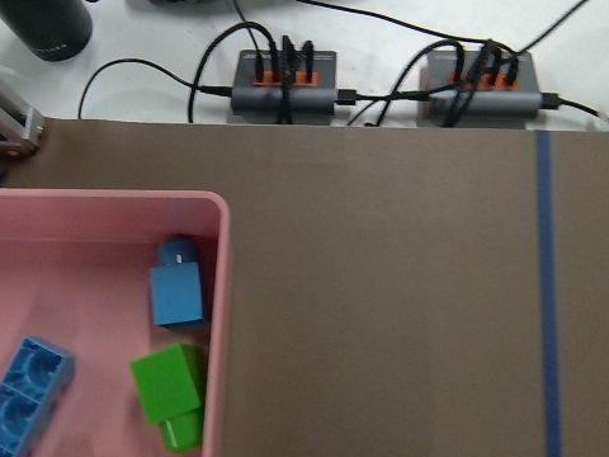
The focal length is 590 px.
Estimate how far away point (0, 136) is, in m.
0.428
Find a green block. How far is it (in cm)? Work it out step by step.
Location: (169, 376)
Endpoints: (162, 350), (181, 413)
Size in pixels = √((181 − 162)² + (413 − 350)²) = 66 px
Physical size ≈ 3.7 cm
Distance from the camera = focal length × physical size / size in pixels = 590 × 3.7 / 66 = 33.1 cm
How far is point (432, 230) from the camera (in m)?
0.409
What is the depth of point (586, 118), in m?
0.527
